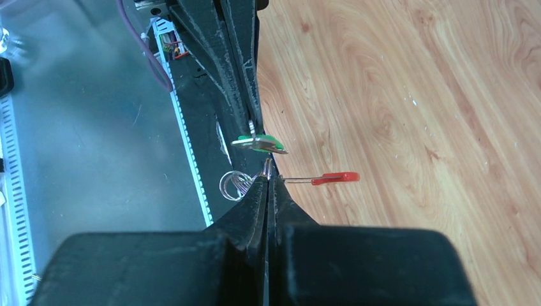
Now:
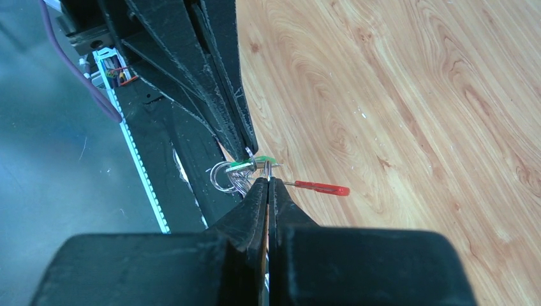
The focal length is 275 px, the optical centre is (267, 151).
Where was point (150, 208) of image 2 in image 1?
[191, 176]
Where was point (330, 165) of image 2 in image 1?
[372, 151]
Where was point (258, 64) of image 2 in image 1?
[307, 44]
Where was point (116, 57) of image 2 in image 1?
[173, 32]
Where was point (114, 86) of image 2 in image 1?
[169, 59]
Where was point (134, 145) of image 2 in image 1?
[181, 115]
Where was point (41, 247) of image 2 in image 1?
[95, 200]
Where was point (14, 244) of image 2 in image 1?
[74, 195]
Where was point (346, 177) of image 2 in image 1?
[389, 165]
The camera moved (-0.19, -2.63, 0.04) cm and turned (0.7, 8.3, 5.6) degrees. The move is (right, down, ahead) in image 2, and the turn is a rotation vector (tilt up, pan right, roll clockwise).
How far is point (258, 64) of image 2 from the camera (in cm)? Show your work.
Match in image 1: (307, 44)
Lens distortion: small
Without the rotation = (307, 44) rotated by (-0.7, -8.3, -5.6) degrees = (257, 47)
Shift in y = 47 - 64 = -17 px
Pixels from centre = 47 - 151 = -104 px
Depth = (focal length · move down - pixels from centre · move ahead) / shift = (275 · (-2.63) - (-104) · 0.04) / (-17) = (-723.25 - (-4.16)) / (-17) = -719.09 / (-17) = 42.3 cm
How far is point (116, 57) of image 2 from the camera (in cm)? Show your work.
Match in image 1: (173, 32)
Lens distortion: small
Without the rotation = (173, 32) rotated by (-0.7, -8.3, -5.6) degrees = (114, 41)
Shift in y = 41 - 57 = -16 px
Pixels from centre = 41 - 151 = -110 px
Depth = (focal length · move down - pixels from centre · move ahead) / shift = (275 · (-2.63) - (-110) · 0.04) / (-16) = (-723.25 - (-4.4)) / (-16) = -718.85 / (-16) = 44.9 cm
